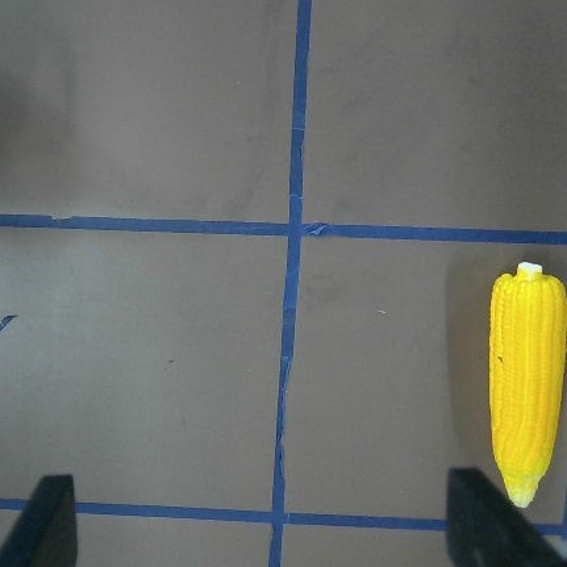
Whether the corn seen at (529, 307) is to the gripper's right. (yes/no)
Yes.
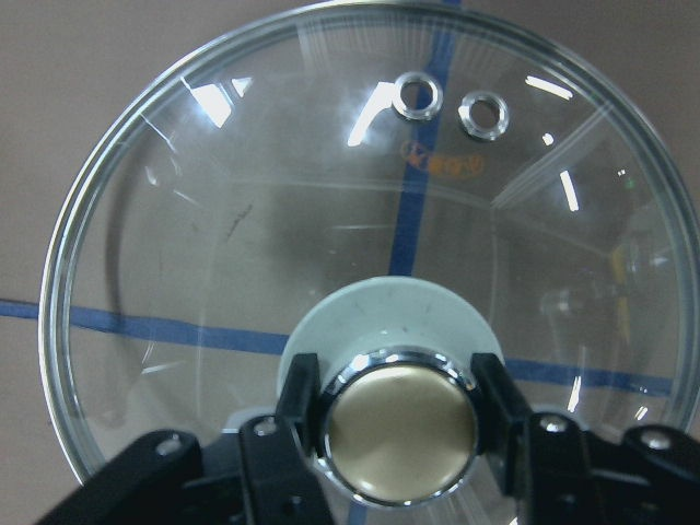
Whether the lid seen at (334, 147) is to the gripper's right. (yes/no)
No.
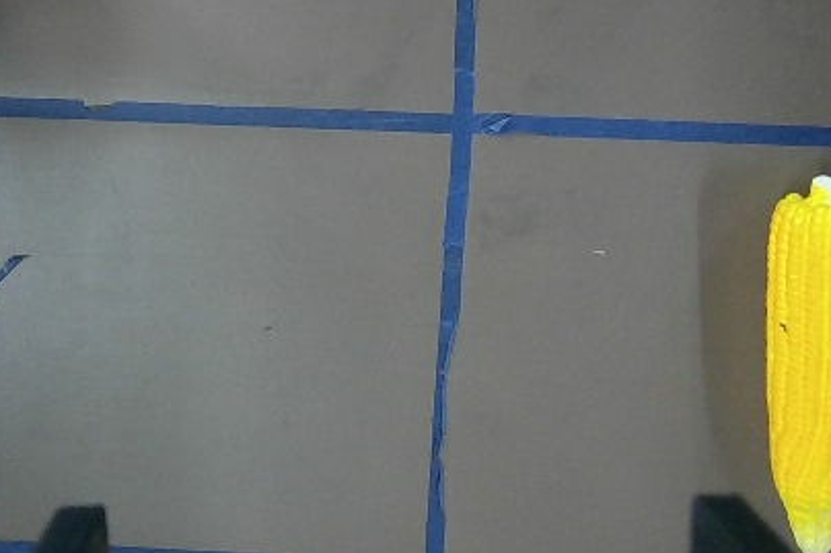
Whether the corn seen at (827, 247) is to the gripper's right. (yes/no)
Yes.
